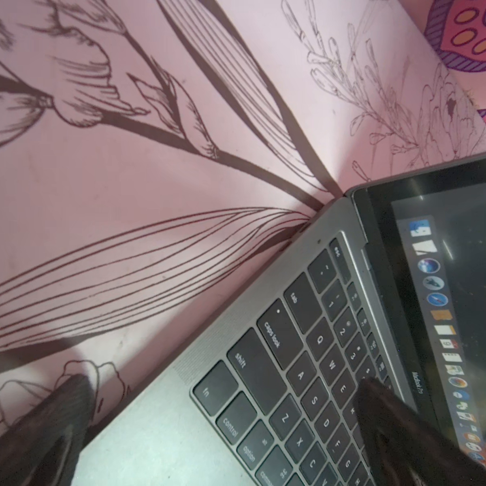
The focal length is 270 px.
- What horizontal-and-vertical displacement aligns the gripper with the laptop in cm? Leave out the unit. Use signs: + is left and up.
= (-12.0, +0.1)
- Depth to the laptop, please. Give it in cm. Leave out the unit.
= 14.5
